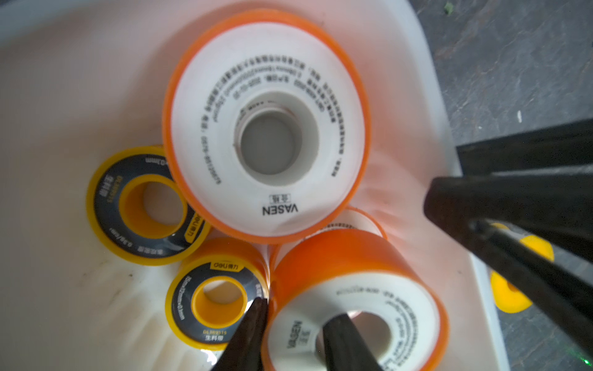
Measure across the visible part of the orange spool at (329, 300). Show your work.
Actual span: about 6.3 cm
Edges: (270, 300), (439, 300)
Span in the image = 439 - 270 = 169 px
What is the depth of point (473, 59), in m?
0.142
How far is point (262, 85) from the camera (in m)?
0.068
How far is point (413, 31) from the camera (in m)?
0.062
